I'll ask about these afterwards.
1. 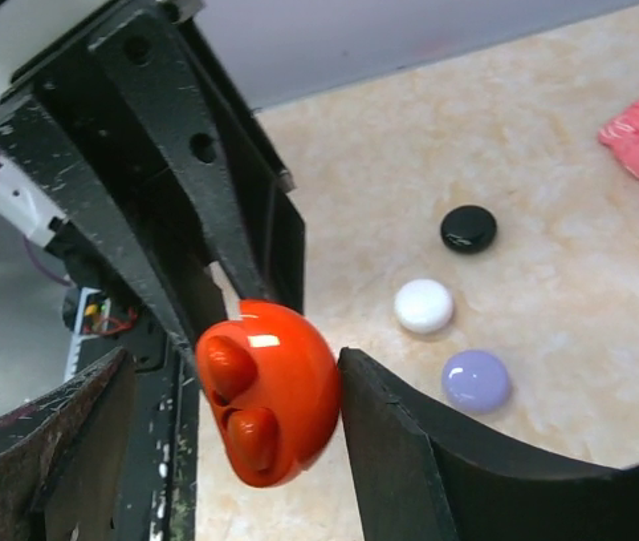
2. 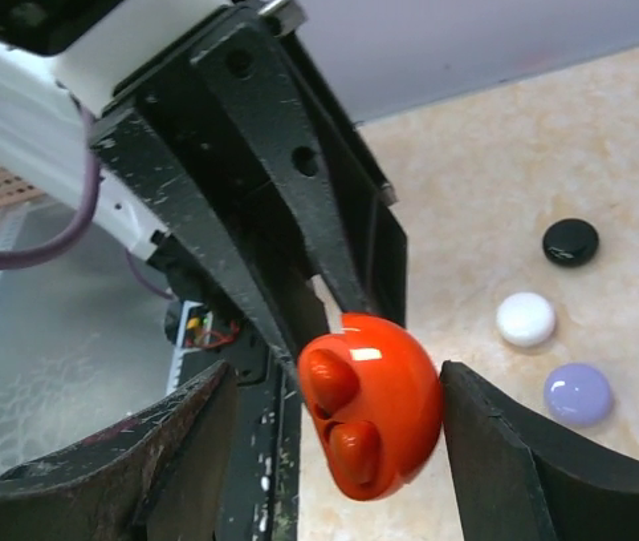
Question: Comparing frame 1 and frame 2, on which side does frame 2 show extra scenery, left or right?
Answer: left

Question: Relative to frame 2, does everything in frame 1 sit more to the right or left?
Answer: left

